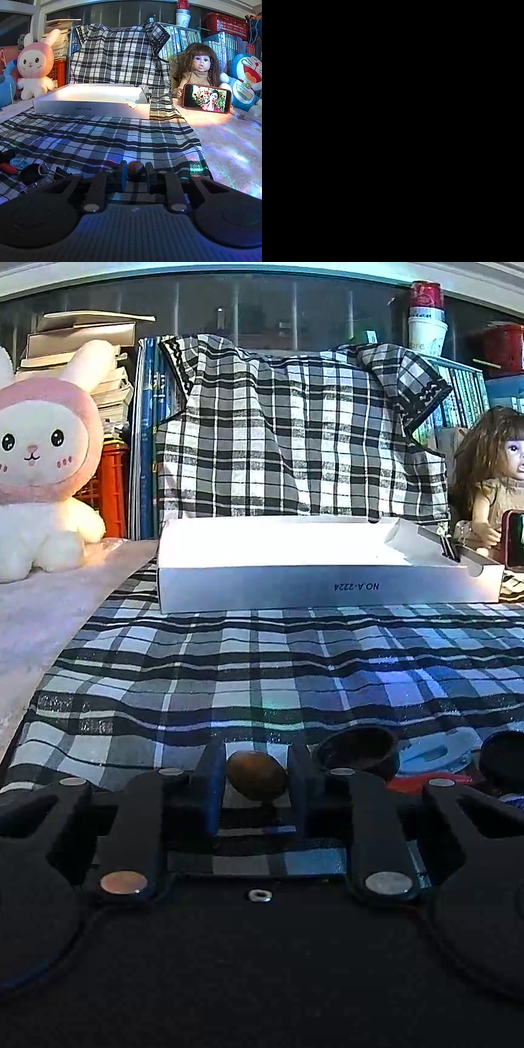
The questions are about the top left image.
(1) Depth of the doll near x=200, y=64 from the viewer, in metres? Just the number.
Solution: 0.424
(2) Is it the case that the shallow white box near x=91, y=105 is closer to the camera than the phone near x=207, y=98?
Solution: Yes.
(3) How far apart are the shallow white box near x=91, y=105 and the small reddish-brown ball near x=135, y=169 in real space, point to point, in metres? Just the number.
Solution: 0.225
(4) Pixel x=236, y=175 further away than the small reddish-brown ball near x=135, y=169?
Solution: Yes.
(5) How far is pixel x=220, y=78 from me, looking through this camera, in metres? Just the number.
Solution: 0.443
